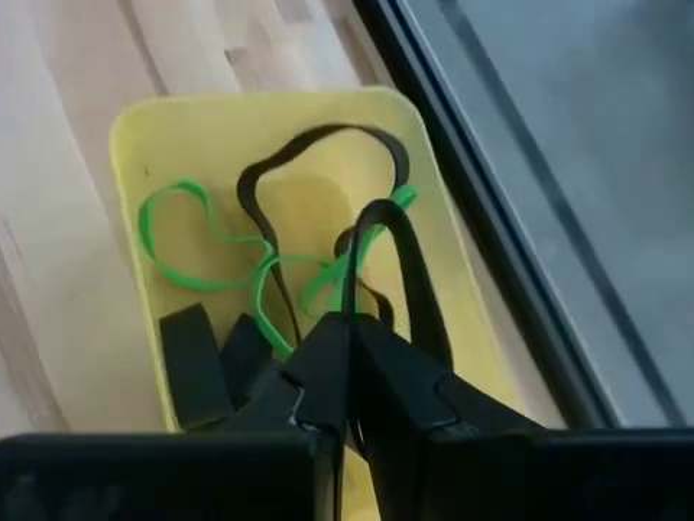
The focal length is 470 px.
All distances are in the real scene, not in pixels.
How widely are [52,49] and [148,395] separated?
0.560 ft

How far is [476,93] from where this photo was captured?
5.171 feet

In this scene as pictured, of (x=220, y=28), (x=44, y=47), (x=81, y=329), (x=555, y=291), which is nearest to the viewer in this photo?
(x=81, y=329)

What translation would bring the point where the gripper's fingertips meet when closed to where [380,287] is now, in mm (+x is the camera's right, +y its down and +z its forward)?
(13, -5, 122)

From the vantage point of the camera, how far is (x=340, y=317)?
0.336 feet

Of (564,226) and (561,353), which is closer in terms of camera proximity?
(561,353)

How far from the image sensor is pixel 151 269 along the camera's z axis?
0.674 feet

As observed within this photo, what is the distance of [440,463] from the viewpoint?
5.6 centimetres

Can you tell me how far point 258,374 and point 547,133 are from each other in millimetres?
1697

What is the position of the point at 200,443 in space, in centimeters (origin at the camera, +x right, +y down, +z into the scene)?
(-1.1, 1.4, 3.4)

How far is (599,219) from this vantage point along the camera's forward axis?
1641 millimetres

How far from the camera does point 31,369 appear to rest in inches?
7.06

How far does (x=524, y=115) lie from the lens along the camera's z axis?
1.636 metres

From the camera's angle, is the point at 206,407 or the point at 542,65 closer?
the point at 206,407

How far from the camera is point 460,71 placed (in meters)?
1.575

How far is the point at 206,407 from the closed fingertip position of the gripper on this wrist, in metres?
0.087

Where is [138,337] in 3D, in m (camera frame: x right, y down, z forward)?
(-0.091, 0.034, 0.199)

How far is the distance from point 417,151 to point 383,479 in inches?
6.12

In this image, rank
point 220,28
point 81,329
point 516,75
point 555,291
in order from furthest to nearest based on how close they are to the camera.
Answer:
point 516,75
point 555,291
point 220,28
point 81,329

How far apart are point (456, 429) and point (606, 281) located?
5.666 ft

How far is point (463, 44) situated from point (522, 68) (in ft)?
0.812

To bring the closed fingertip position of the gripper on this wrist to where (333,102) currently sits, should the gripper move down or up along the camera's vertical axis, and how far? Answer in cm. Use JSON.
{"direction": "up", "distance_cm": 8.4}

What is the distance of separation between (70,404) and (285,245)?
11.6 cm

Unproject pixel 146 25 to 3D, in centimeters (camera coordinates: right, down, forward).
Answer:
(-10.6, -12.4, 23.8)

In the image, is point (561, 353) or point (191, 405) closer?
point (191, 405)

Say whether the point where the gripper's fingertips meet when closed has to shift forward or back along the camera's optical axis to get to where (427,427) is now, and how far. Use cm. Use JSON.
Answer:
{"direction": "back", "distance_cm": 4.9}

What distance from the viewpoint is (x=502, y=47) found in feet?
5.527
